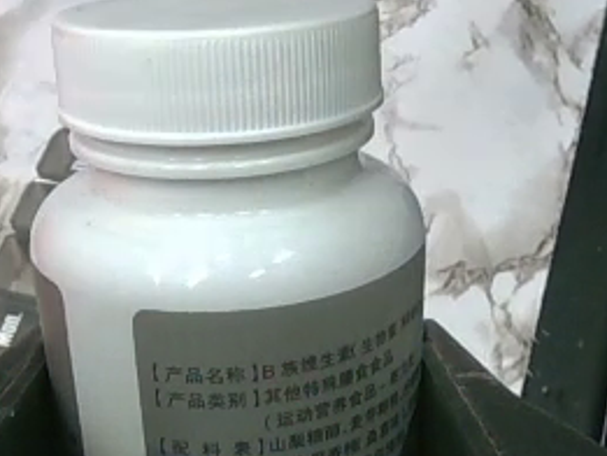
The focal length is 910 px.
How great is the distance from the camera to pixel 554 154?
0.43 meters

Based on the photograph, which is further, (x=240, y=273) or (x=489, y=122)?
(x=489, y=122)

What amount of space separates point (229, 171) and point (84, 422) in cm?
3.6

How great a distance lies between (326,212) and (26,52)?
393 millimetres

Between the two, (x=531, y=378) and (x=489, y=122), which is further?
(x=489, y=122)

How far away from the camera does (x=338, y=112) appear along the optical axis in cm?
9.9

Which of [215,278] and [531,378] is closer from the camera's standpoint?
[215,278]

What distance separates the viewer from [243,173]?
9.5 cm

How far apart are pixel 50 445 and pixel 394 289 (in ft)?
0.17

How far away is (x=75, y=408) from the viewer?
0.352 feet

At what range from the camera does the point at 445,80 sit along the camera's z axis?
1.496 feet

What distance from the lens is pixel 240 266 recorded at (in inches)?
3.76

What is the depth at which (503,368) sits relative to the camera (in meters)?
0.37

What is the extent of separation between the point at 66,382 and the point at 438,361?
0.05 meters

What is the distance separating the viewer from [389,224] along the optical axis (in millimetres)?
105

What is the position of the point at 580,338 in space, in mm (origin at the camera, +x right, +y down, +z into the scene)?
(115, 46, 382)

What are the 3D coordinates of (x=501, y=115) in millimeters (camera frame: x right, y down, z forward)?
(96, -55, 444)

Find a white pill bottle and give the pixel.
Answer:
[231, 359]
